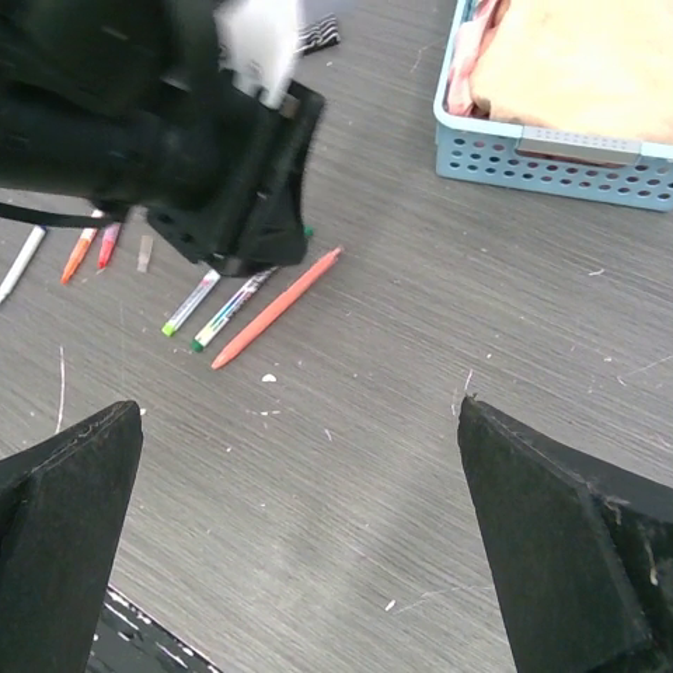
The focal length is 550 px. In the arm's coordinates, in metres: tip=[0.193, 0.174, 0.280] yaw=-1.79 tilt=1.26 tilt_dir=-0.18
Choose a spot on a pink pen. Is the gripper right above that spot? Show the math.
Pink pen: at (108, 241)
Spot straight below the gripper: (341, 504)
Error right in the image ≈ -0.200 m
Error up in the image ≈ 0.225 m
Image right, in the arm's axes = (cos(yaw), sin(yaw)) = (cos(-1.79), sin(-1.79)) = (-0.217, -0.976)
Image up, in the arm's axes = (-sin(yaw), cos(yaw)) = (0.976, -0.217)
Move = error right * image right + error up * image up = -0.200 * (-0.217, -0.976) + 0.225 * (0.976, -0.217) = (0.263, 0.146) m
Target = tip + move = (0.193, 0.174) + (0.263, 0.146) = (0.456, 0.320) m
Length of the move = sqrt(0.263^2 + 0.146^2) = 0.301 m
Lined up (within 0.02 m)? 0.301 >= 0.02, so no
